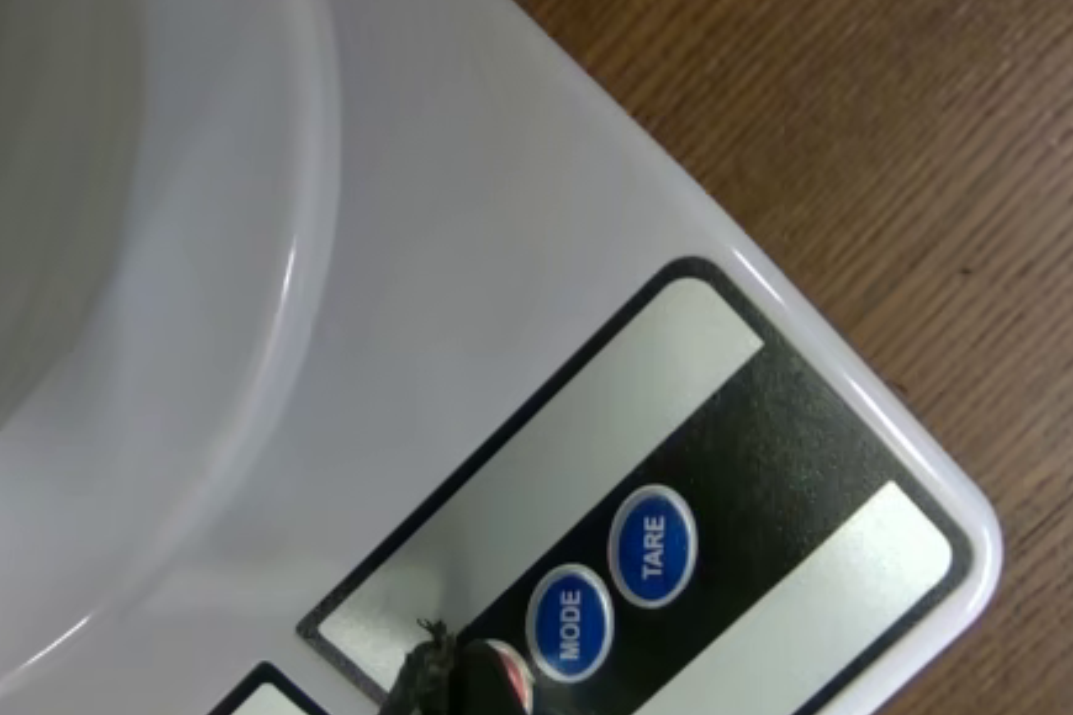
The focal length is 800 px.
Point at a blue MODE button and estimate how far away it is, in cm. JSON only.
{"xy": [571, 607], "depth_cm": 10.2}
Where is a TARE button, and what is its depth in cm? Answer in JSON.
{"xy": [652, 528], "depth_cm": 10.0}
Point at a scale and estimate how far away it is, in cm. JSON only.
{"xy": [558, 447], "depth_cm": 9.9}
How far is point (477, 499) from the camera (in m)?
0.10
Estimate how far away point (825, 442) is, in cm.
9.9
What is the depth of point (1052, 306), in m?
0.11
